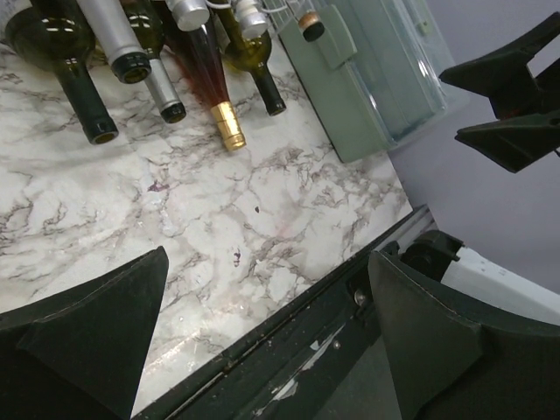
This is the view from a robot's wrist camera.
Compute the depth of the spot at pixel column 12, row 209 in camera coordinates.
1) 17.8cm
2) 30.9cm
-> 2)
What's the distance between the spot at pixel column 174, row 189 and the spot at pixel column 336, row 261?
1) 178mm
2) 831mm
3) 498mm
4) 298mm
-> 4)
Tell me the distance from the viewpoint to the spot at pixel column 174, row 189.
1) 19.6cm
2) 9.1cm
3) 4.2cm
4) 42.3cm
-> 4)
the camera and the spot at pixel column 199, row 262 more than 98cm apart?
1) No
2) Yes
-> 1)
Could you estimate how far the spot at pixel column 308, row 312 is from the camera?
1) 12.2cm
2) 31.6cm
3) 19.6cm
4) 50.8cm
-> 4)
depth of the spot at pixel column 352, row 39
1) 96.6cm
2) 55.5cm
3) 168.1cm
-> 2)
